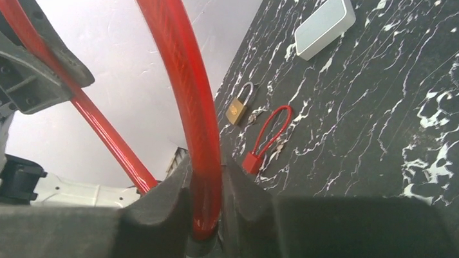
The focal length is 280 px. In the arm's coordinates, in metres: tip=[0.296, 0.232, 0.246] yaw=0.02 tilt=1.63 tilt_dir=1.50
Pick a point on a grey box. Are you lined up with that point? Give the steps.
Grey box: at (324, 25)
Where the gripper would land if lowered vertically: (437, 249)
Gap right in the picture ≈ 0.035 m (measured in the arm's xy plane; from this camera angle, the point appears left of the landing spot)
Gap up in the picture ≈ 0.337 m
Picture right, in the arm's axes = (cos(yaw), sin(yaw)) = (cos(0.02), sin(0.02)) = (1.000, 0.020)
Picture up, in the arm's axes = (-sin(yaw), cos(yaw)) = (-0.020, 1.000)
Move = gap right * picture right + gap up * picture up = 0.035 * (1.000, 0.020) + 0.337 * (-0.020, 1.000) = (0.028, 0.338) m
Target = tip + move = (0.296, 0.232) + (0.028, 0.338) = (0.324, 0.570) m
Distance to move = sqrt(0.028^2 + 0.338^2) = 0.339 m
Lined up (within 0.02 m)? 0.339 >= 0.02, so no
